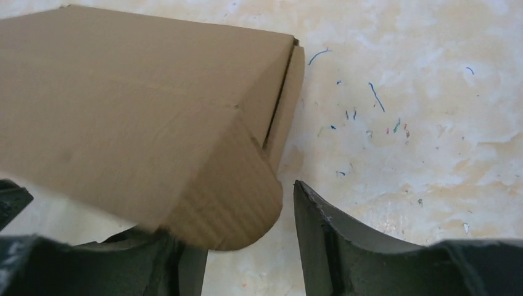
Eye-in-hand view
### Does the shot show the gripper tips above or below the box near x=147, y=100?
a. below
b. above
a. below

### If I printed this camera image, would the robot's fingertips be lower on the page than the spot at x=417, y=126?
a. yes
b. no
a. yes

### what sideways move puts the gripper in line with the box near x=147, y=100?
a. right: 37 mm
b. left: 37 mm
b. left: 37 mm

